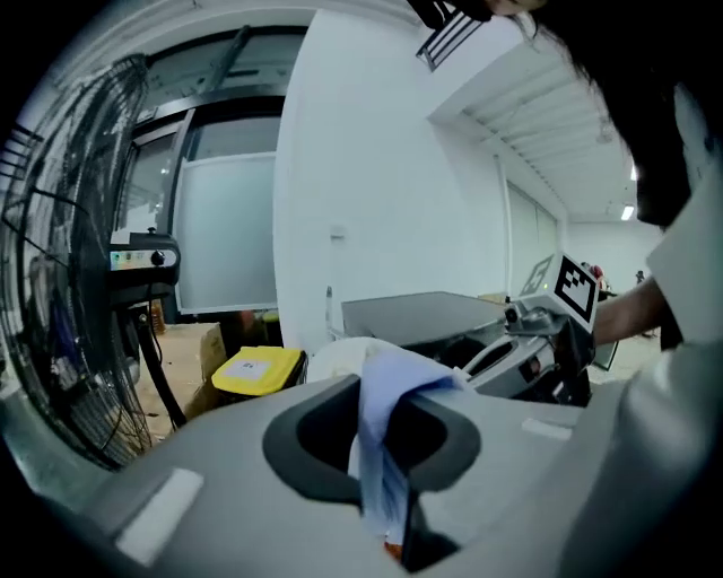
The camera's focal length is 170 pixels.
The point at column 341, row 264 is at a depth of 39.7 inches.
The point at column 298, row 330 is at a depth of 37.9 inches.
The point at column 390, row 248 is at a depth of 43.1 inches.
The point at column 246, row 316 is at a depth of 52.4 inches.
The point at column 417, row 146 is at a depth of 42.0 inches.
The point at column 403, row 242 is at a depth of 44.2 inches.
